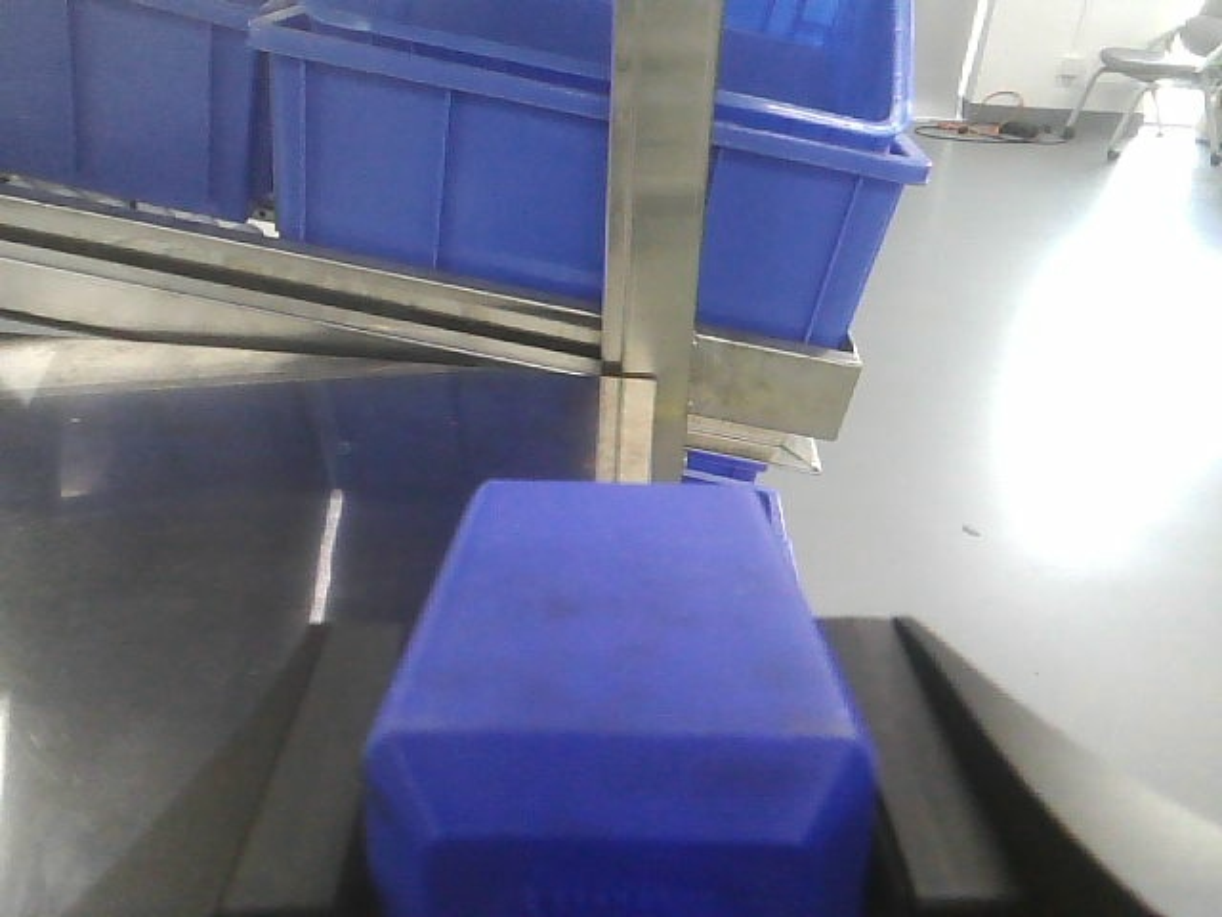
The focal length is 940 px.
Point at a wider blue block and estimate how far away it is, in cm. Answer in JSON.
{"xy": [617, 730], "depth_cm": 7.4}
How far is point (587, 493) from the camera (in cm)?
11.7
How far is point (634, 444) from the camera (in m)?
0.581
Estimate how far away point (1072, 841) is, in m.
0.068
